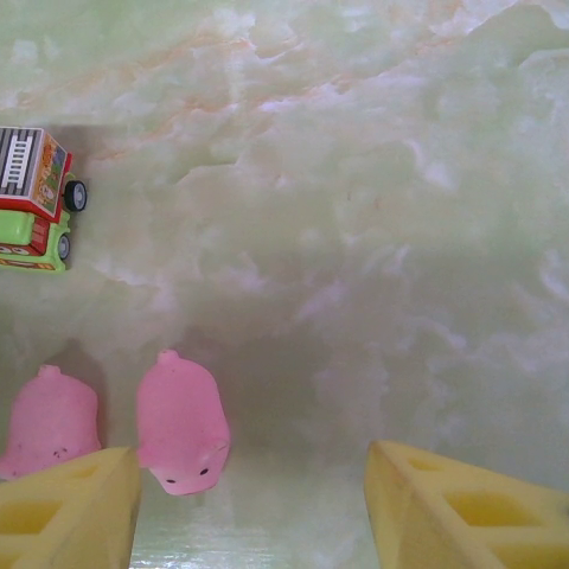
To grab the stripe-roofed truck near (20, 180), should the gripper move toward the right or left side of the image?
left
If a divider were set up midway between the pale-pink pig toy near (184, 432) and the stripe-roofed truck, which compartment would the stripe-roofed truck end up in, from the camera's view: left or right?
left
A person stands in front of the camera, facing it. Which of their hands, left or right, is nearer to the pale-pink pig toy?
right
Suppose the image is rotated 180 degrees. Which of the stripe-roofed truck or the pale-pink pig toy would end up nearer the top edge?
the pale-pink pig toy
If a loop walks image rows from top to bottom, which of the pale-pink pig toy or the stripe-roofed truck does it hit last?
the pale-pink pig toy
